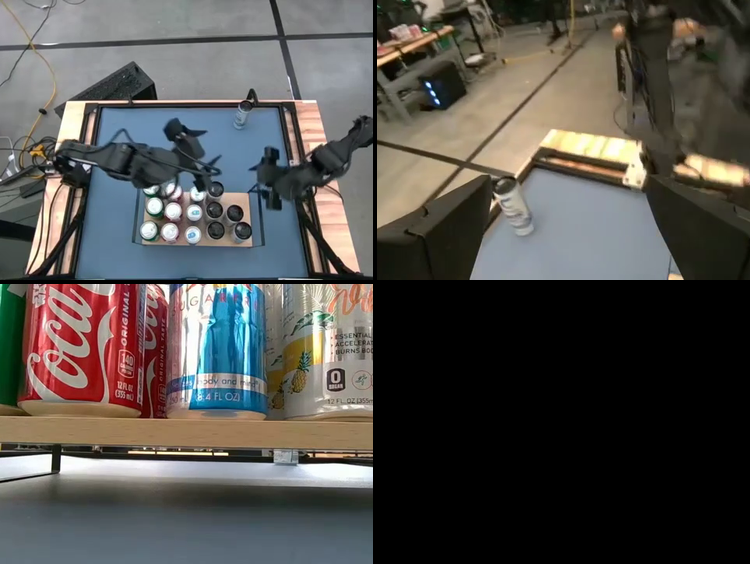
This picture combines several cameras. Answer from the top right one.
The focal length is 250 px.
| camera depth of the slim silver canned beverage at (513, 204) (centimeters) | 53 |
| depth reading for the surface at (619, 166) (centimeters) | 71 |
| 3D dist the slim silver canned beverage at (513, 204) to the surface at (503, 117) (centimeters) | 235 |
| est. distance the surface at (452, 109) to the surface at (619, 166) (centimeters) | 300 |
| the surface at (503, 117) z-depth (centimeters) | 278 |
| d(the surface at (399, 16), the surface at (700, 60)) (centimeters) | 367 |
